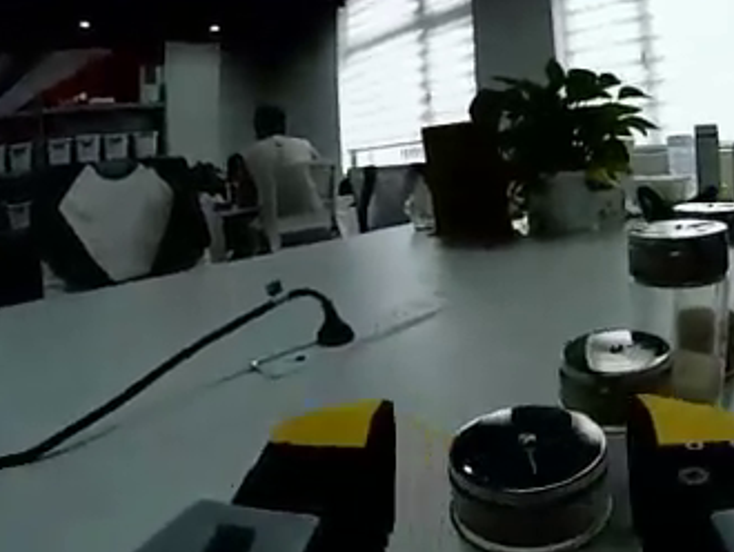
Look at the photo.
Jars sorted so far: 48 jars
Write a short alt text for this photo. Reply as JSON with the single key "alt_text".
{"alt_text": "A gripper with yellow-tipped jaws over a table holding lidded jars and a black cable, in a dim room with bright windows"}
Has pixel (x=428, y=470) got more than 0.4 meters of space between it and the camera?
No.
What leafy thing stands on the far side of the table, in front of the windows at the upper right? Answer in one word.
Plant
Give the depth of pixel (x=403, y=83) relative to the camera. (Unit: metres)
3.57 meters.
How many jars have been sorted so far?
So far, 48 jars have been sorted.
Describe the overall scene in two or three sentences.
A gripper with black and yellow jaws reaches over a pale table, with a round metal-lidded container between its jaws and more lidded jars to the right. A black cable-like object curves across the left side of the table, and a potted plant stands near the far edge. Behind the table, a person in a light top sits facing away in a dim room with bright windows.
Between pixel (x=428, y=470) and the short jar located at (x=615, y=377), how far is it, in metres?
0.14 meters.
Which one's further back, pixel (x=196, y=134) or pixel (x=379, y=116)?
Pixel (x=196, y=134).
